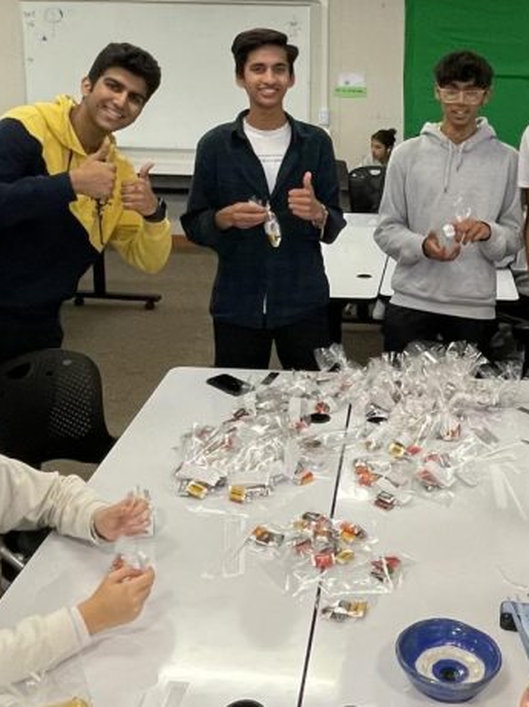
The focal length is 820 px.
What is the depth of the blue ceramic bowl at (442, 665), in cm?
131.7
